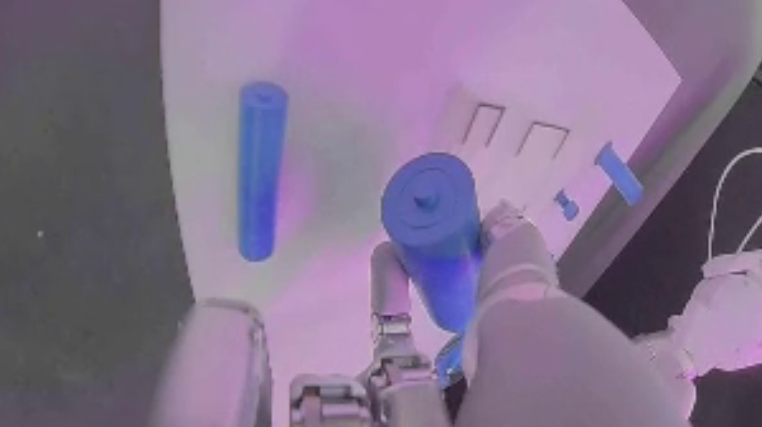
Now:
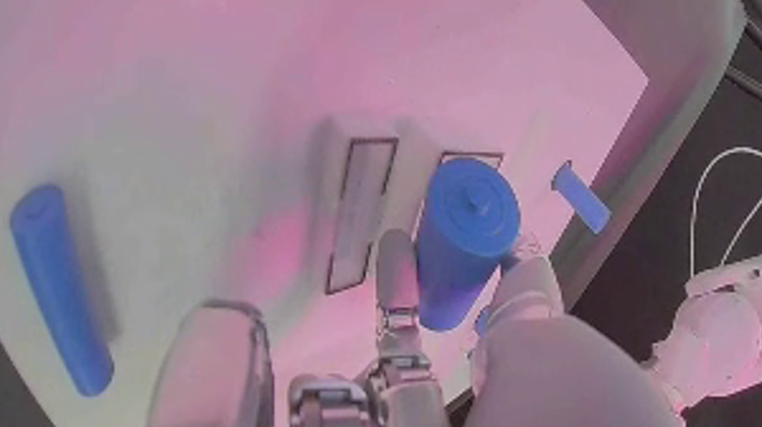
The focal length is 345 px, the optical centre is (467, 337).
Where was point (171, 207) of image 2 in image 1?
[348, 126]
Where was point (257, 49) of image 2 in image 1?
[430, 28]
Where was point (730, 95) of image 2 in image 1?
[757, 97]
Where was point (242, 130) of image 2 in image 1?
[407, 82]
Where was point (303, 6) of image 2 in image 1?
[462, 5]
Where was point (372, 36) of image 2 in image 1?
[497, 33]
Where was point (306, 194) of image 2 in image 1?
[433, 137]
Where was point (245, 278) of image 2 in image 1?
[378, 193]
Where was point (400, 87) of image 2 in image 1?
[507, 70]
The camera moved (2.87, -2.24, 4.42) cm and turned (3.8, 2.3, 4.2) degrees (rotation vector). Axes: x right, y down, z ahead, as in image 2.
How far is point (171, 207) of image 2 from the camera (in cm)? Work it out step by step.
In image 1: (348, 126)
Lens distortion: too large to triangulate
Depth ≈ 7.1 cm
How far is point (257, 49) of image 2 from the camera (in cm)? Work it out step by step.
In image 1: (430, 28)
Lens distortion: too large to triangulate
Depth ≈ 6.5 cm
